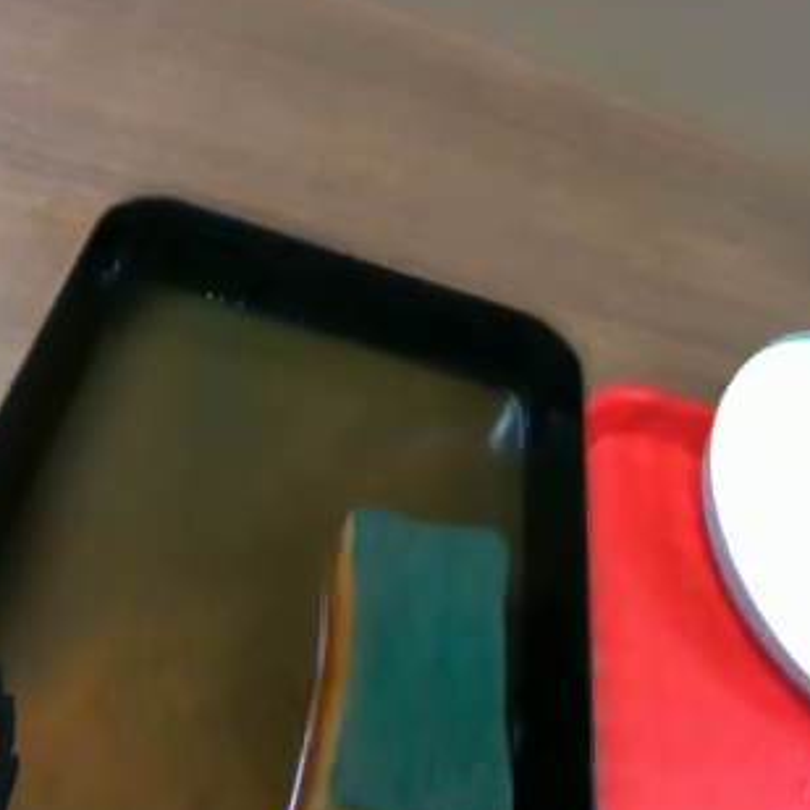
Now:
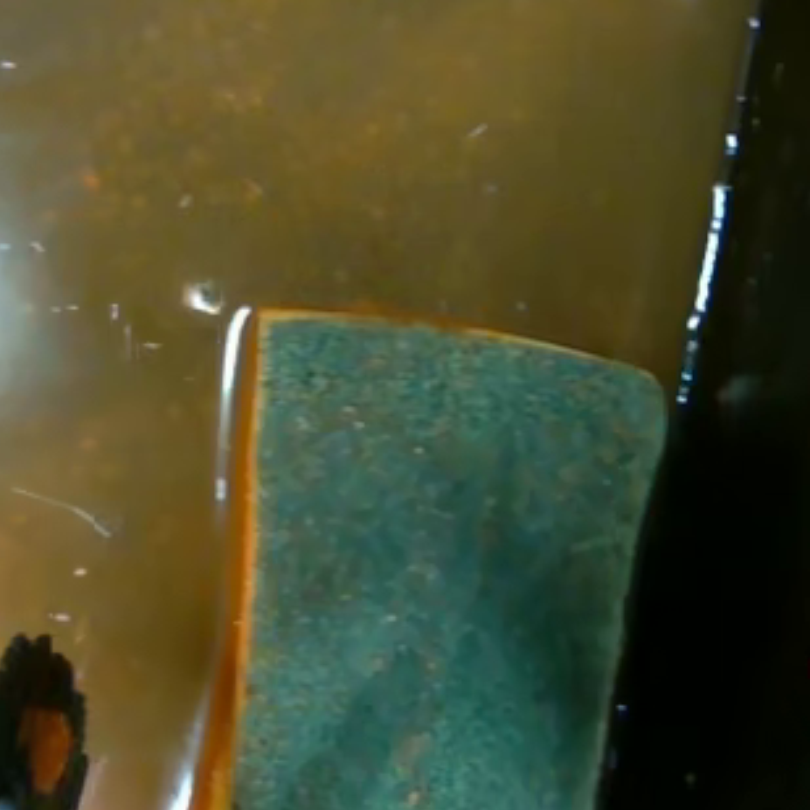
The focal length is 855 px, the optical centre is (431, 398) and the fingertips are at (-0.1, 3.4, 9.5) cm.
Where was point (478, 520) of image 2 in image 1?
[440, 581]
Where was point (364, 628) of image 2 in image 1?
[402, 626]
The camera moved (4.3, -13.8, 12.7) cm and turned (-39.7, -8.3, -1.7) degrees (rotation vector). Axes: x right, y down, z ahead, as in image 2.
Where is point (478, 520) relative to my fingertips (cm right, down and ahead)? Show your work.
Same point in image 1: (440, 581)
Lens distortion: small
Corrected for the turn = (440, 581) rotated by (39.7, 8.3, 1.7) degrees = (582, -50)
Disparity in y = -50 − 520 = -570 px
Pixels from centre = -50 − 398 = -448 px
Depth = (focal length × move down − pixels from centre × move ahead) ÷ disparity = (855 × (-13.8) − (-448) × 12.7) ÷ (-570) = (-11799 − (-5689.6)) ÷ (-570) = -6109.4 ÷ (-570) = 10.7 cm
Right of the camera = (x − centre x) × depth ÷ focal length = (478 − 431) × 10.7 ÷ 855 = 0.6 cm
Down from the camera = (y − centre y) × depth ÷ focal length = (520 − 398) × 10.7 ÷ 855 = 1.5 cm
From the fingertips = (right, down, depth) − fingertips = (0.6, 1.5, 10.7) − (-0.1, 3.4, 9.5) = (0.7, -1.9, 1.2) cm
Would closing now pinch that exact spot? no
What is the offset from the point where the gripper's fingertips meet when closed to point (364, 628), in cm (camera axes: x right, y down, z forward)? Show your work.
Same point in image 1: (402, 626)
Lens distortion: small
Corrected for the turn = (402, 626) rotated by (39.7, 8.3, 1.7) degrees = (536, 3)
Disparity in y = 3 − 628 = -625 px
Pixels from centre = 3 − 398 = -395 px
Depth = (focal length × move down − pixels from centre × move ahead) ÷ disparity = (855 × (-13.8) − (-395) × 12.7) ÷ (-625) = (-11799 − (-5016.5)) ÷ (-625) = -6782.5 ÷ (-625) = 10.9 cm
Right of the camera = (x − centre x) × depth ÷ focal length = (364 − 431) × 10.9 ÷ 855 = -0.9 cm
Down from the camera = (y − centre y) × depth ÷ focal length = (628 − 398) × 10.9 ÷ 855 = 2.9 cm
From the fingertips = (right, down, depth) − fingertips = (-0.9, 2.9, 10.9) − (-0.1, 3.4, 9.5) = (-0.8, -0.5, 1.4) cm
Would closing now pinch that exact spot? maybe
